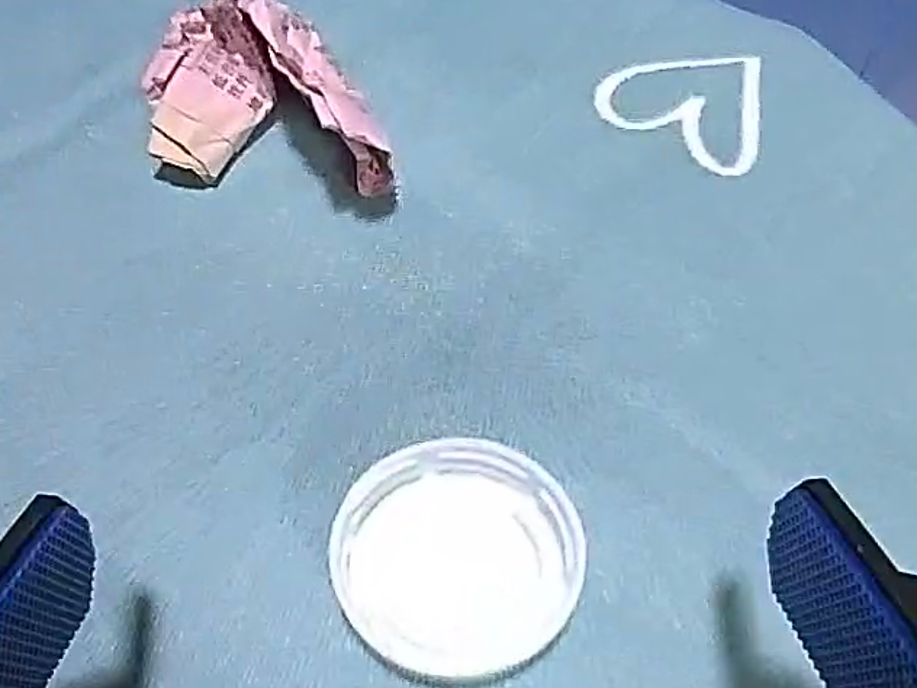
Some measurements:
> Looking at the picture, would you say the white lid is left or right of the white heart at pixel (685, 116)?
left
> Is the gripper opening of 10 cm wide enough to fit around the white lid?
yes
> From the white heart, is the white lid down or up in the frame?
down
